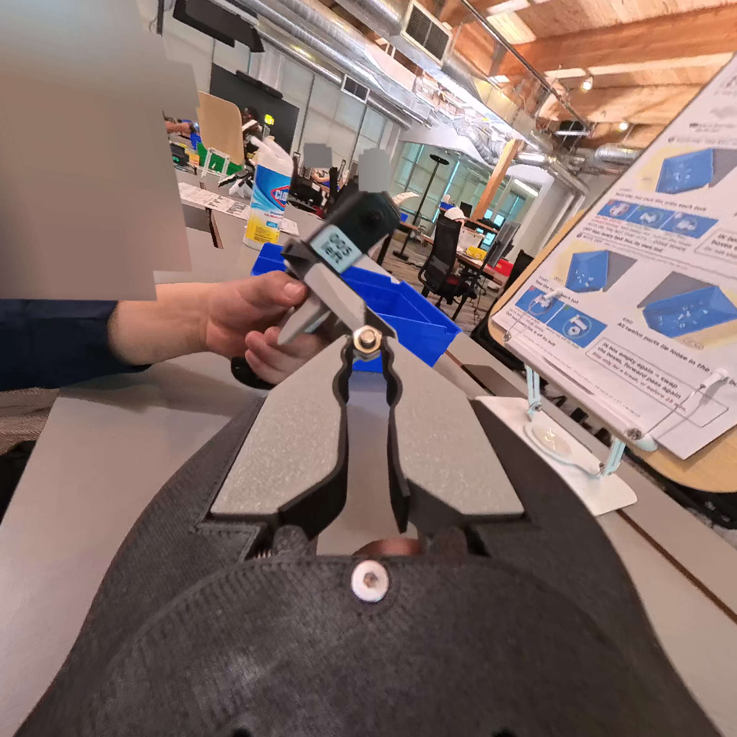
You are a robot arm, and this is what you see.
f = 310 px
[INFO] larger camera distance the wipes canister near (269, 199) or pixel (643, 144): pixel (643, 144)
[INFO] the white stand near (574, 459) camera range (centimeters): 47.1
[INFO] Distance (the white stand near (574, 459), the silver hex nut near (367, 345)) (centimeters): 48.5
[INFO] estimated 3D distance, the wipes canister near (269, 199) to pixel (594, 281) (centimeters): 70.3
[INFO] pixel (585, 422) to pixel (643, 144) straight line (centimeters): 513.3
[INFO] pixel (425, 730) → pixel (556, 54) length (centimeters): 629.2
[INFO] the silver hex nut near (367, 345) camera range (centimeters): 13.5
[INFO] depth reading for pixel (585, 422) (centimeters): 253.0
